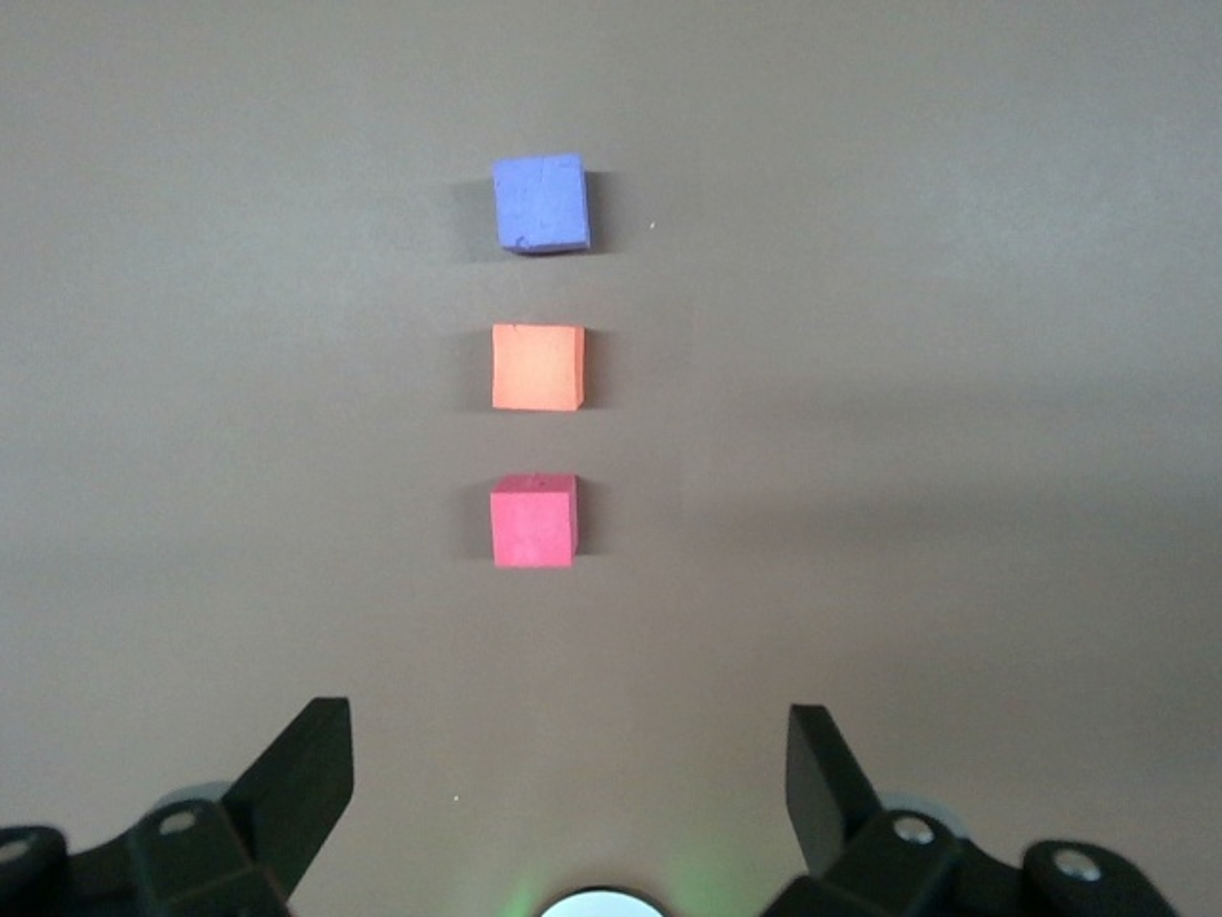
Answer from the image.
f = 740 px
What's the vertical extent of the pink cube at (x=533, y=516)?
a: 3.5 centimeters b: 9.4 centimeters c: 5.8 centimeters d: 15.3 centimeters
c
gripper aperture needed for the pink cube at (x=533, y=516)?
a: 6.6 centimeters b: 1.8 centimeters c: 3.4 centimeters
a
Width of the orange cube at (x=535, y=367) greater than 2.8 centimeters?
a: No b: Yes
b
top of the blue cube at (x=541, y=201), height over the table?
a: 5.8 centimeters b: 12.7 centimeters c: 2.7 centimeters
a
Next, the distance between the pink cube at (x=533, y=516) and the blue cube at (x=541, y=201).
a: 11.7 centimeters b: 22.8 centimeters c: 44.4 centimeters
b
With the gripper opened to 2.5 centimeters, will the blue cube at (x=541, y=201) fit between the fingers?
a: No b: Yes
a
